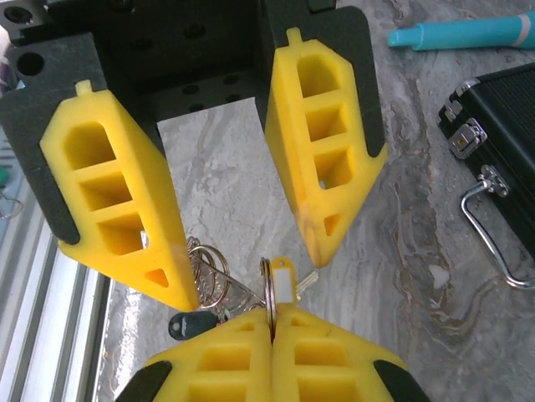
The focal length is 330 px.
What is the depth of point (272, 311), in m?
0.08
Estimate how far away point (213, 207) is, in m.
0.32
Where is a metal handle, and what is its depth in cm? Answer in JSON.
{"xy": [493, 243], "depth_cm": 30.4}
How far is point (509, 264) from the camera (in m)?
0.31
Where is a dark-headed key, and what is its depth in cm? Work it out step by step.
Location: (191, 323)
Edges: (169, 333), (213, 312)
Apparent size = √((213 − 169)² + (333 − 312)²) = 49 px
Real size ≈ 3.7 cm
Depth = focal length × real size / apparent size = 330 × 3.7 / 49 = 24.9 cm
